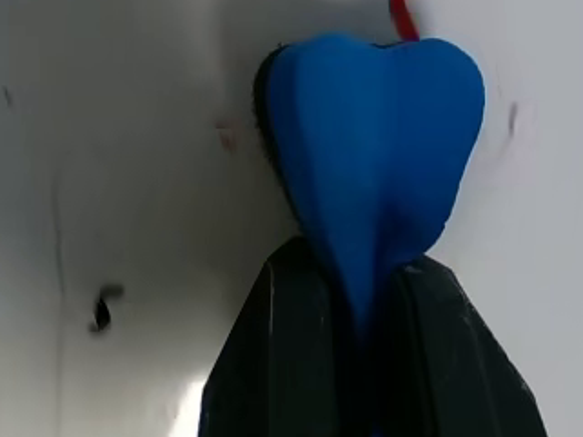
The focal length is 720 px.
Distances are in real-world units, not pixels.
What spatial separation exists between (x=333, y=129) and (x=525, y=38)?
58mm

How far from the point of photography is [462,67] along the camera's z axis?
0.116 m

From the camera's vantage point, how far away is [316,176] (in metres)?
0.107

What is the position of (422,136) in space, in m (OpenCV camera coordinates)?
(0.021, -0.013, 0.112)

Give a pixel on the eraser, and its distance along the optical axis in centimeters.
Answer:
[376,144], 10.9 centimeters

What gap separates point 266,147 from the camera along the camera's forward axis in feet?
0.419

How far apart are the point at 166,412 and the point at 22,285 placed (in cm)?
3.9

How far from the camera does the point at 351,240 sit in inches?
4.28

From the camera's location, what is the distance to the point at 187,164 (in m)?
0.125

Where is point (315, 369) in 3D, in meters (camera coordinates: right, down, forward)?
(0.003, 0.019, 0.088)

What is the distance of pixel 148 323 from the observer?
132 mm

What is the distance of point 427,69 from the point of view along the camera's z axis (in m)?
0.113

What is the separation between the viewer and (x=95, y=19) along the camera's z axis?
0.112 m

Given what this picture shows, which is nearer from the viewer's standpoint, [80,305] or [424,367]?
[424,367]

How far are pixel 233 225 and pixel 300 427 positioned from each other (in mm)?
58

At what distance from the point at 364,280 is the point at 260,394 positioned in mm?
32

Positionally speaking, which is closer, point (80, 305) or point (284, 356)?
point (284, 356)
